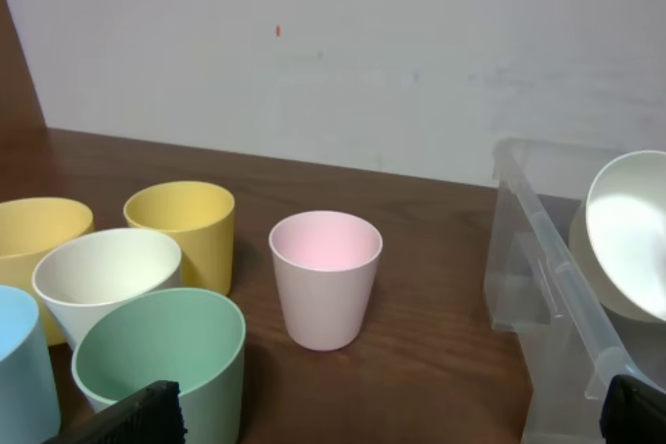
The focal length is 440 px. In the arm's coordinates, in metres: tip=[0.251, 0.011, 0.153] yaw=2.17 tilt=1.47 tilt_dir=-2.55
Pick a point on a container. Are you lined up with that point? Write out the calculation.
Container: pixel (585, 345)
Going straight down, the gripper lands: below the picture
Error right in the picture ≈ 0.081 m
Error up in the picture ≈ 0.060 m
Picture right, in the arm's axes = (cos(yaw), sin(yaw)) = (cos(2.17), sin(2.17)) = (-0.564, 0.826)
Picture up, in the arm's axes = (-sin(yaw), cos(yaw)) = (-0.826, -0.564)
Move = error right · picture right + error up · picture up = 0.081 · (-0.564, 0.826) + 0.060 · (-0.826, -0.564) = (-0.095, 0.033) m
Target = tip + move = (0.251, 0.011) + (-0.095, 0.033) = (0.156, 0.044) m
Distance to move = √((-0.095)² + 0.033²) = 0.101 m
Lined up (within 0.02 m)? 0.101 ≥ 0.02, so no
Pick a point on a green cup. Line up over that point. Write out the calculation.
Green cup: pixel (168, 337)
Going straight down, the gripper lands: below the picture
Error right in the picture ≈ -0.112 m
Error up in the picture ≈ 0.124 m
Picture right, in the arm's axes = (cos(yaw), sin(yaw)) = (cos(2.17), sin(2.17)) = (-0.564, 0.826)
Picture up, in the arm's axes = (-sin(yaw), cos(yaw)) = (-0.826, -0.564)
Move = error right · picture right + error up · picture up = -0.112 · (-0.564, 0.826) + 0.124 · (-0.826, -0.564) = (-0.039, -0.162) m
Target = tip + move = (0.251, 0.011) + (-0.039, -0.162) = (0.212, -0.151) m
Distance to move = √((-0.039)² + (-0.162)²) = 0.167 m
Already lined up (within 0.02 m)? 0.167 ≥ 0.02, so no
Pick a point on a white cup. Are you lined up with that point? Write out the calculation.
White cup: pixel (117, 264)
Going straight down, the gripper lands: below the picture
Error right in the picture ≈ -0.166 m
Error up in the picture ≈ 0.177 m
Picture right, in the arm's axes = (cos(yaw), sin(yaw)) = (cos(2.17), sin(2.17)) = (-0.564, 0.826)
Picture up, in the arm's axes = (-sin(yaw), cos(yaw)) = (-0.826, -0.564)
Move = error right · picture right + error up · picture up = -0.166 · (-0.564, 0.826) + 0.177 · (-0.826, -0.564) = (-0.053, -0.237) m
Target = tip + move = (0.251, 0.011) + (-0.053, -0.237) = (0.198, -0.226) m
Distance to move = √((-0.053)² + (-0.237)²) = 0.243 m
Lined up (within 0.02 m)? 0.243 ≥ 0.02, so no
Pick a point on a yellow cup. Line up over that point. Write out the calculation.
Yellow cup: pixel (3, 236)
Going straight down, the gripper lands: below the picture
Error right in the picture ≈ -0.254 m
Error up in the picture ≈ 0.195 m
Picture right, in the arm's axes = (cos(yaw), sin(yaw)) = (cos(2.17), sin(2.17)) = (-0.564, 0.826)
Picture up, in the arm's axes = (-sin(yaw), cos(yaw)) = (-0.826, -0.564)
Move = error right · picture right + error up · picture up = -0.254 · (-0.564, 0.826) + 0.195 · (-0.826, -0.564) = (-0.018, -0.320) m
Target = tip + move = (0.251, 0.011) + (-0.018, -0.320) = (0.233, -0.309) m
Distance to move = √((-0.018)² + (-0.320)²) = 0.321 m
Already lined up (within 0.02 m)? 0.321 ≥ 0.02, so no
